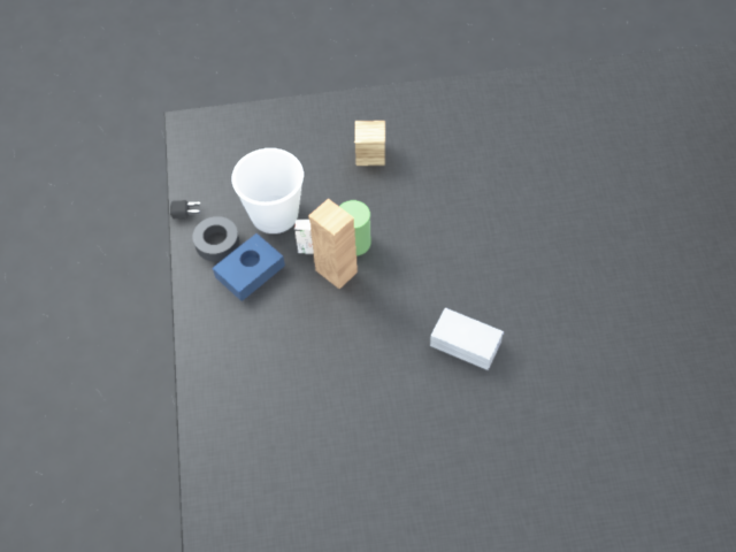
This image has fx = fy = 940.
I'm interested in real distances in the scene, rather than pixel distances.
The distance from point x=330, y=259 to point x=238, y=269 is 0.12 metres.
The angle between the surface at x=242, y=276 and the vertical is 90°.
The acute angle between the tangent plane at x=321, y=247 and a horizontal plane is 90°.
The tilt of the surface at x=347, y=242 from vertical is 0°.
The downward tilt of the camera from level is 58°.
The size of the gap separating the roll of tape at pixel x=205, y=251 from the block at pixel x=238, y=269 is 0.01 metres.
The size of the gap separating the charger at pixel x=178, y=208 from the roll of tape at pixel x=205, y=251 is 0.02 metres.
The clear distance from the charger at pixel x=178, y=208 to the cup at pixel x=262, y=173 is 0.07 metres.
